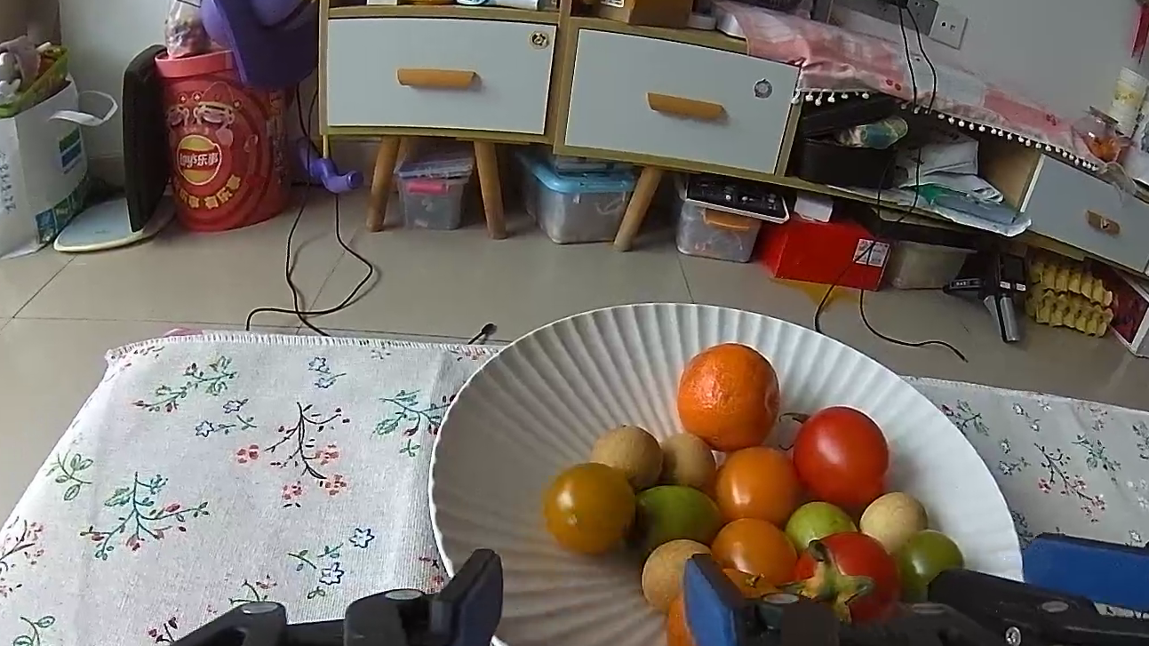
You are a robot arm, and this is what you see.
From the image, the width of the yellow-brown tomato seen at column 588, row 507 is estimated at 2.8 cm.
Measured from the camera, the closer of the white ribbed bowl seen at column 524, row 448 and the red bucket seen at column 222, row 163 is the white ribbed bowl.
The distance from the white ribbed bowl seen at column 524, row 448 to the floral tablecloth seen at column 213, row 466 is 13.1 cm.
